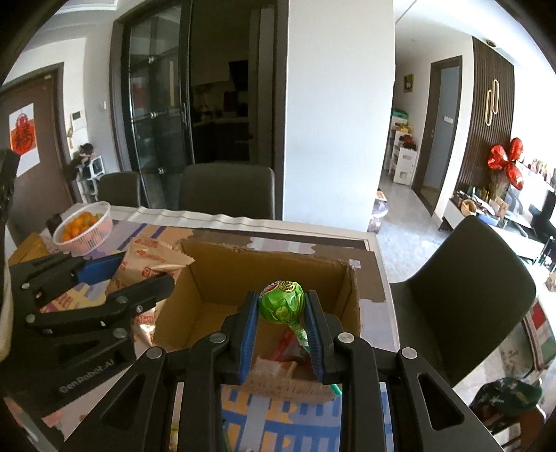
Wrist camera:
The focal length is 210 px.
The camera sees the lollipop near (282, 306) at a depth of 11 centimetres.
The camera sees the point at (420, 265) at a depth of 154 centimetres.
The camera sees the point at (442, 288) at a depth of 51 centimetres.
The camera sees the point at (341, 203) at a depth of 135 centimetres.
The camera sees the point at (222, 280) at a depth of 31 centimetres.
